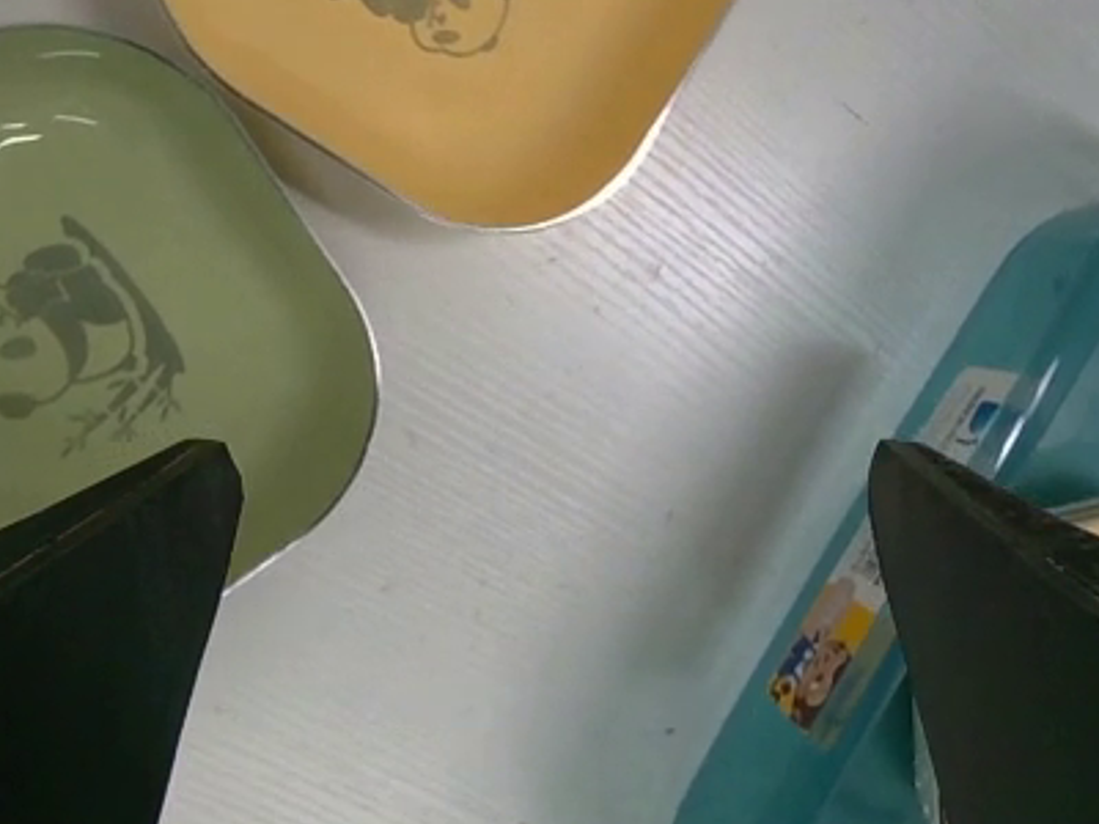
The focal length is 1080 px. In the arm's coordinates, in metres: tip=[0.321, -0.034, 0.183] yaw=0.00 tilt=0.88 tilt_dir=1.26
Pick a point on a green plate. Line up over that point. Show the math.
Green plate: at (23, 270)
Where the gripper would land: (387, 377)
Error right in the picture ≈ -0.088 m
Error up in the picture ≈ 0.029 m
Picture right, in the arm's axes = (cos(yaw), sin(yaw)) = (cos(0.00), sin(0.00)) = (1.000, 0.000)
Picture up, in the arm's axes = (-sin(yaw), cos(yaw)) = (0.000, 1.000)
Move = error right * picture right + error up * picture up = -0.088 * (1.000, 0.000) + 0.029 * (0.000, 1.000) = (-0.088, 0.029) m
Goal = tip + move = (0.321, -0.034) + (-0.088, 0.029) = (0.233, -0.005) m
Distance to move = sqrt((-0.088)^2 + 0.029^2) = 0.093 m
Lined up before the move (within 0.02 m)? 0.093 >= 0.02, so no
